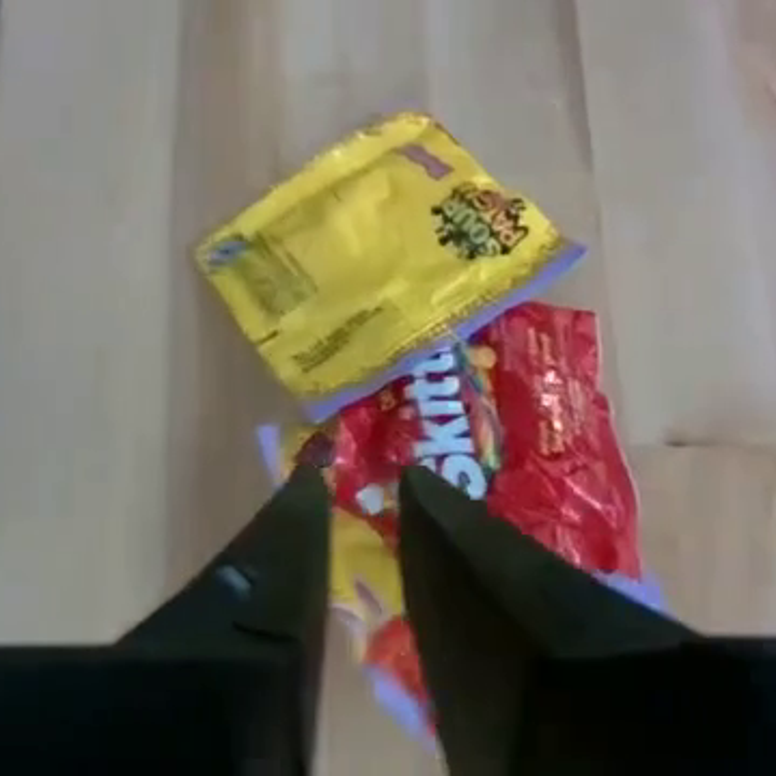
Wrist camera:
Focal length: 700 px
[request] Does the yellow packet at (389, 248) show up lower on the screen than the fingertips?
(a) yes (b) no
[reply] b
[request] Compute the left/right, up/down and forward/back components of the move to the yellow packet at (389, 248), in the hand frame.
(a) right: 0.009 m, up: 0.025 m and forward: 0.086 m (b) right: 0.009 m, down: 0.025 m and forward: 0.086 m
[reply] a
